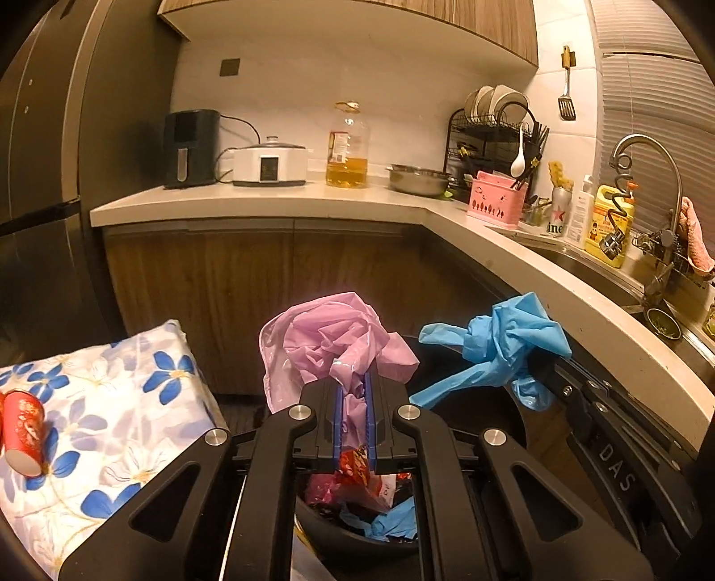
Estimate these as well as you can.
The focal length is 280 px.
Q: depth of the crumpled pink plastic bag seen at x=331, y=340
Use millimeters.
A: The range from the camera to the crumpled pink plastic bag seen at x=331, y=340 is 124 millimeters.
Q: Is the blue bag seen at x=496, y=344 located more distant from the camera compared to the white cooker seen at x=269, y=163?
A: no
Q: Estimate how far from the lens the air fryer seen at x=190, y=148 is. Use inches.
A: The air fryer seen at x=190, y=148 lies at roughly 29.4 inches from the camera.
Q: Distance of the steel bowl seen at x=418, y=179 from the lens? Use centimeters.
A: The distance from the camera to the steel bowl seen at x=418, y=179 is 97.4 centimeters.
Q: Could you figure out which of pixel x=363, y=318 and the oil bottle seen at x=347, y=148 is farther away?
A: Of pixel x=363, y=318 and the oil bottle seen at x=347, y=148, the camera is farther from the oil bottle seen at x=347, y=148.
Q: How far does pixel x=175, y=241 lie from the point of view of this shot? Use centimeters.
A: Seen from the camera, pixel x=175, y=241 lies at a depth of 61.7 centimeters.
